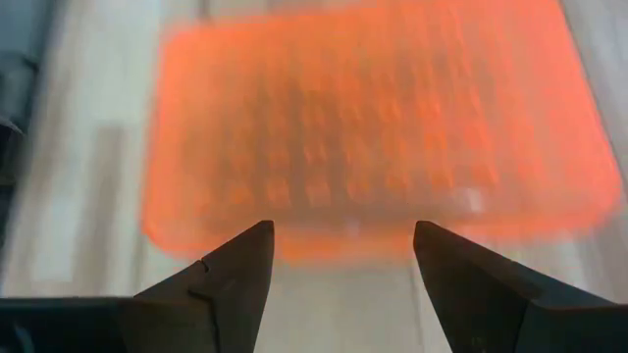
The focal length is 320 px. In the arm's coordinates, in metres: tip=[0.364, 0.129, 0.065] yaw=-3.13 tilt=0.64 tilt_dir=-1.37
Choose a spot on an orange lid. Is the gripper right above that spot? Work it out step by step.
Orange lid: at (363, 118)
Spot straight below the gripper: (351, 247)
Error right in the picture ≈ 0.009 m
Error up in the picture ≈ 0.080 m
Picture right, in the arm's axes = (cos(yaw), sin(yaw)) = (cos(-3.13), sin(-3.13)) = (-1.000, -0.012)
Picture up, in the arm's axes = (-sin(yaw), cos(yaw)) = (0.012, -1.000)
Move = error right × picture right + error up × picture up = 0.009 × (-1.000, -0.012) + 0.080 × (0.012, -1.000) = (-0.008, -0.080) m
Target = tip + move = (0.364, 0.129) + (-0.008, -0.080) = (0.356, 0.049) m
Length of the move = √((-0.008)² + (-0.080)²) = 0.080 m
Lined up (within 0.02 m)? 0.080 ≥ 0.02, so no
